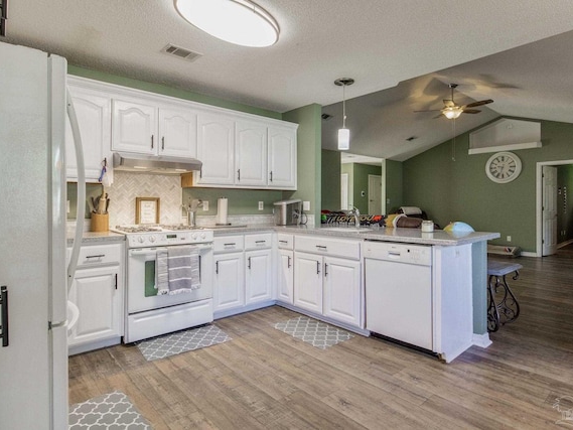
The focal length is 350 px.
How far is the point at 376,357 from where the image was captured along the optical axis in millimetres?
2597

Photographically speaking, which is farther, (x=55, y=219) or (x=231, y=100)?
(x=231, y=100)

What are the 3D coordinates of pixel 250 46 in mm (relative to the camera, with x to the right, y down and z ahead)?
(-275, -1273, 2673)

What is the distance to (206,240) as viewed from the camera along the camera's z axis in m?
3.20

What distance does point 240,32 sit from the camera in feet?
7.78

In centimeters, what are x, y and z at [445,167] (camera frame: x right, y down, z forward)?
(422, -125, 935)

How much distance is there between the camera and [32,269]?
119 centimetres

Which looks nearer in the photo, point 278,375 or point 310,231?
point 278,375

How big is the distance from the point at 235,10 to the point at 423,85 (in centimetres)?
451

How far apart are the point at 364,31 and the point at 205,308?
2629 mm

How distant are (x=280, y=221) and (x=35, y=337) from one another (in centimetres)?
318

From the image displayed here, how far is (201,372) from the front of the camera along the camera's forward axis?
7.84 feet

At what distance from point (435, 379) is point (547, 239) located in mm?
7112

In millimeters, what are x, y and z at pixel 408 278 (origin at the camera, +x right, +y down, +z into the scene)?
(915, 477, 2647)

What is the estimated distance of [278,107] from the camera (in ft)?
14.4

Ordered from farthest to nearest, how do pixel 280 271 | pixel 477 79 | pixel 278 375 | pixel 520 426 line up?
pixel 477 79
pixel 280 271
pixel 278 375
pixel 520 426

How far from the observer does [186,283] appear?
300 cm

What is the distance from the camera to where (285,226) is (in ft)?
13.5

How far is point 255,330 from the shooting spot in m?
3.15

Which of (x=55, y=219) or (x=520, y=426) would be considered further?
(x=520, y=426)

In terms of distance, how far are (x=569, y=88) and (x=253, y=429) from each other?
532 cm

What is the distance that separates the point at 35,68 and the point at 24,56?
47mm

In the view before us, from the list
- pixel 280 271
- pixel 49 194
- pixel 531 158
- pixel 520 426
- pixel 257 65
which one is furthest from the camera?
pixel 531 158
